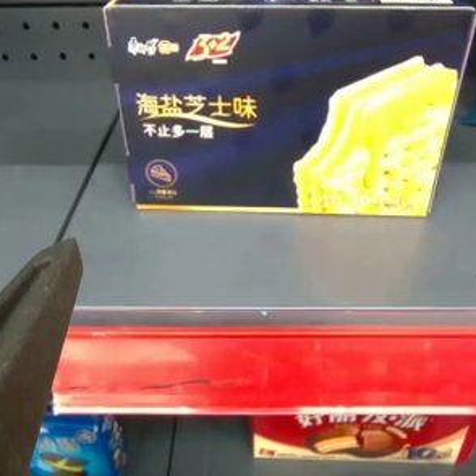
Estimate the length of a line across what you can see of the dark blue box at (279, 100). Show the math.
Real size ≈ 18.2 cm
Edges: (118, 96), (456, 106)
Size in the image = √((456 - 118)² + (106 - 96)²) = 338 px
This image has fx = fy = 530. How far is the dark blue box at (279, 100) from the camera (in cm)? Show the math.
Depth = focal length · real size / size in the image = 530 · 18.2 / 338 = 28.5 cm
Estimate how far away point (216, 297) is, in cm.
25.6
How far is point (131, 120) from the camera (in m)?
0.284
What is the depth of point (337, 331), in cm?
23.9
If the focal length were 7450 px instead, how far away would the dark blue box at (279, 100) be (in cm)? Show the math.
Depth = focal length · real size / size in the image = 7450 · 18.2 / 338 = 401.2 cm
